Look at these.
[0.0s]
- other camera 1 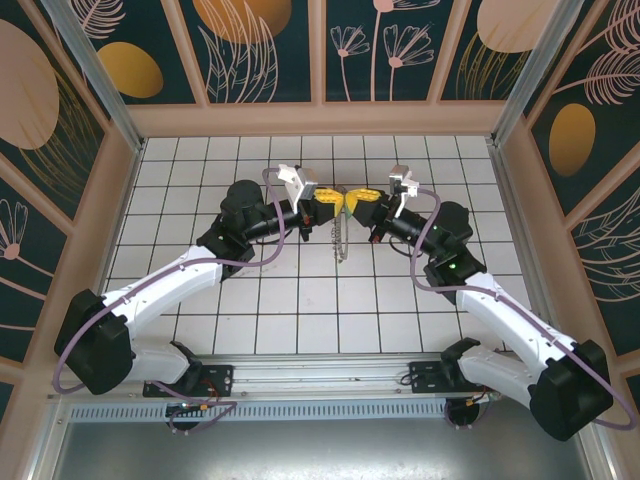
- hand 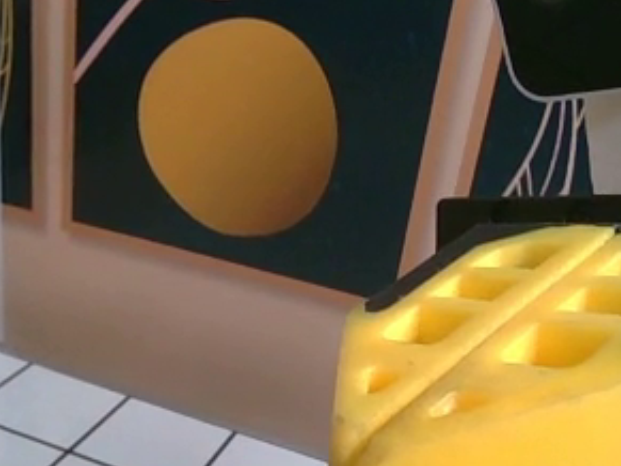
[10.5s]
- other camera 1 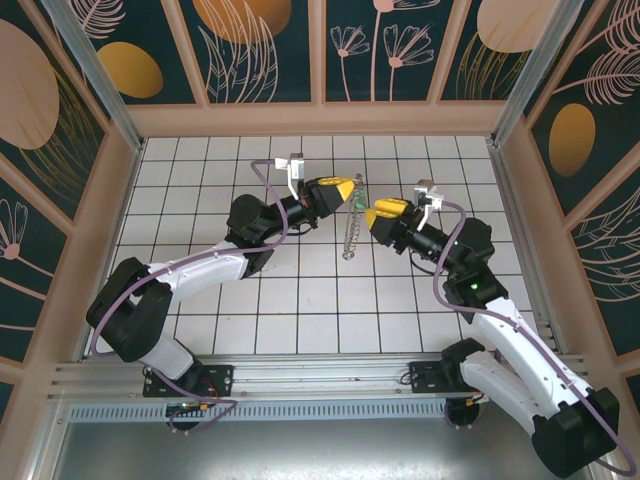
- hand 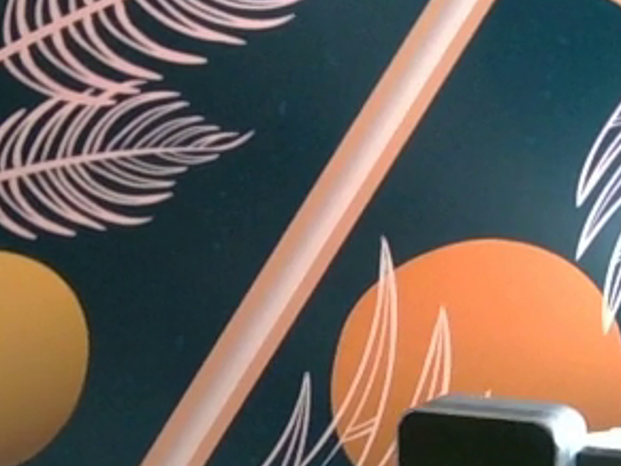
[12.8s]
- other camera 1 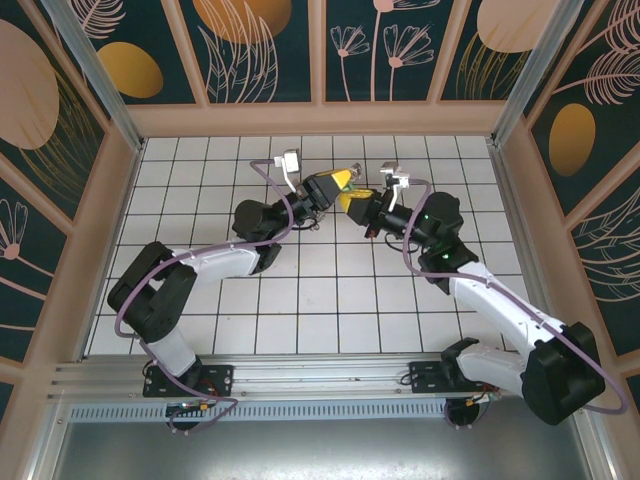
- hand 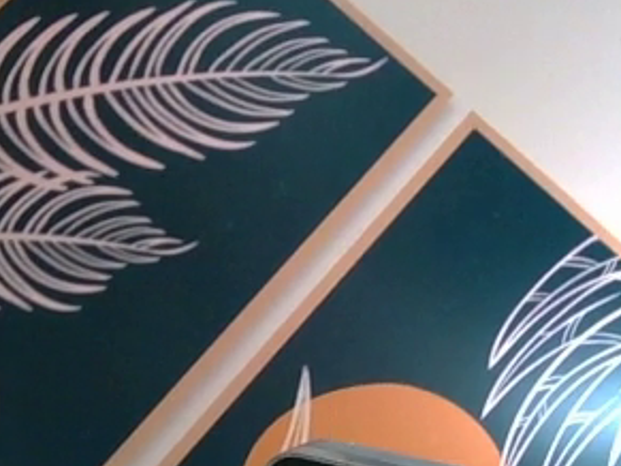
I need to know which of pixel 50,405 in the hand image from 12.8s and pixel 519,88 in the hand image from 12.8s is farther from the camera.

pixel 519,88 in the hand image from 12.8s

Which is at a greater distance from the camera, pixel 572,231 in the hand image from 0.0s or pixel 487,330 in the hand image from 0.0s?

pixel 572,231 in the hand image from 0.0s

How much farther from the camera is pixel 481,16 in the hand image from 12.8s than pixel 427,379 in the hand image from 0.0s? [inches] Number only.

25.3

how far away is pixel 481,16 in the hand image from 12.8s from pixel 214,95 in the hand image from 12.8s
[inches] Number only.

9.4

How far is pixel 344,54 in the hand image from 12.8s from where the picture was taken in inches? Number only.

28.3

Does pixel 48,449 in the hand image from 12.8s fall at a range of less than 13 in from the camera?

No

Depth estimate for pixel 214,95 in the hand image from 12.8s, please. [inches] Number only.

27.5

